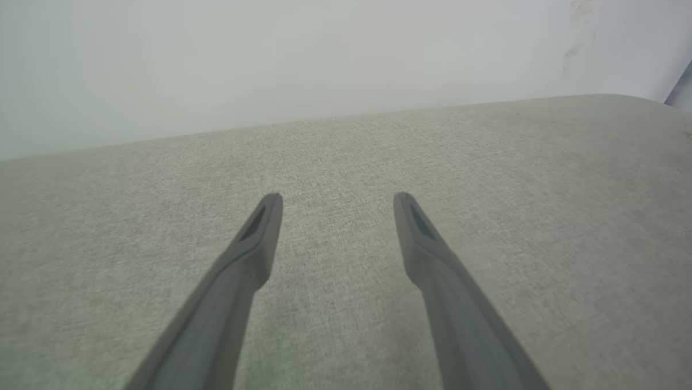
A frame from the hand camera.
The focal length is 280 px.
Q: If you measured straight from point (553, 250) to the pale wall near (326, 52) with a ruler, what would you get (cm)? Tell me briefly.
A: A string stretched from point (553, 250) to the pale wall near (326, 52) would measure 44 cm.
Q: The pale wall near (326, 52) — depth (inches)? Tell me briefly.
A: The distance between the lens and the pale wall near (326, 52) is 18 in.
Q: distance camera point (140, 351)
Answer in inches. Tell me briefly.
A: In this image, the depth of point (140, 351) is roughly 5 in.
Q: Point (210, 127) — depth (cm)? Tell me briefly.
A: The z-distance from the camera to point (210, 127) is 49 cm.
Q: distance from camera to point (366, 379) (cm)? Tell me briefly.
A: In this image, the depth of point (366, 379) is roughly 11 cm.
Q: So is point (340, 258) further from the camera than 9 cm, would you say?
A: yes
